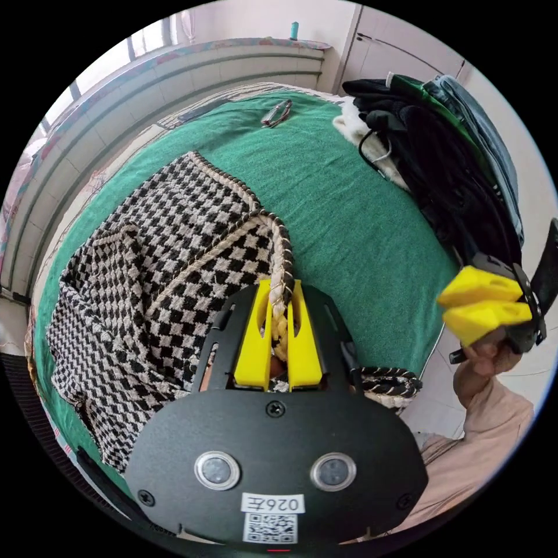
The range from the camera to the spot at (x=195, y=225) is 169 millimeters.
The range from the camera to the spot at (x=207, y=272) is 153 millimeters.
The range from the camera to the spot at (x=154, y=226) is 166 millimeters.
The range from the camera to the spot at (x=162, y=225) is 167 millimeters.
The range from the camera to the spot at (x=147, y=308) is 138 millimeters.
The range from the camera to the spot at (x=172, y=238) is 164 millimeters.
